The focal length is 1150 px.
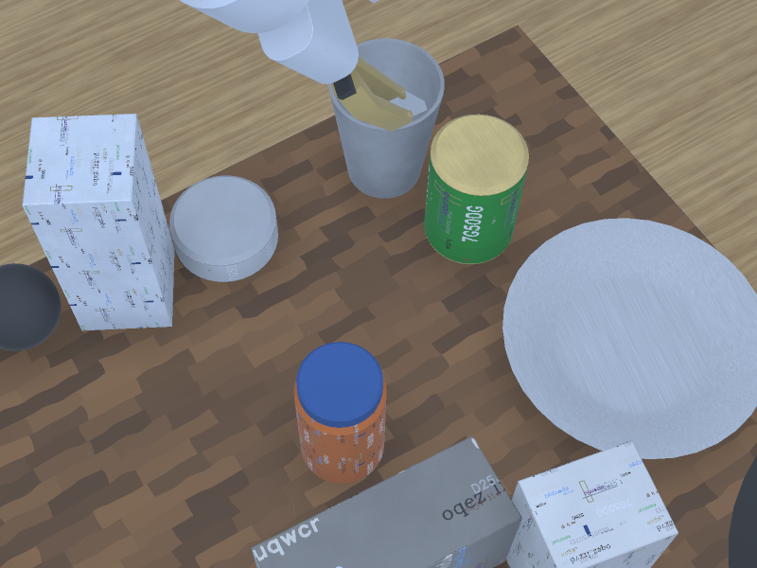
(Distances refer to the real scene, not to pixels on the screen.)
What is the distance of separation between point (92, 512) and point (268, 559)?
18.3 centimetres

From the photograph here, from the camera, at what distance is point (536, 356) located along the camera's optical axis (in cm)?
88.9

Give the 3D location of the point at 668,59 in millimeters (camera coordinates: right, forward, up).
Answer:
(469, 1866, 364)

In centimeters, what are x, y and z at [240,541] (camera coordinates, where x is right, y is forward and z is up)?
(-9.9, 82.8, -18.5)

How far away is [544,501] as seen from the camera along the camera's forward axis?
71.4 cm

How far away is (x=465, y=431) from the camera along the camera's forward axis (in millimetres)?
871

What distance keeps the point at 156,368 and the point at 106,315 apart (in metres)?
0.056

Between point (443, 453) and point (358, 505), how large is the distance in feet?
0.214

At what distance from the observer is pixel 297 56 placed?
0.566 metres

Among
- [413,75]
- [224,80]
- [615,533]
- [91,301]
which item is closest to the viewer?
[615,533]

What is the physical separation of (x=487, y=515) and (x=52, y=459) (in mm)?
336

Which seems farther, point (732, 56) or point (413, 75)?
point (732, 56)

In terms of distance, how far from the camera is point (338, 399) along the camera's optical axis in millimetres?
751

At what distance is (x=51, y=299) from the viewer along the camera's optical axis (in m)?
0.869

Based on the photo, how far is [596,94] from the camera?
183.0 centimetres

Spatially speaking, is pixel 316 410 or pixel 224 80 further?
pixel 224 80

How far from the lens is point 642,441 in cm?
85.1
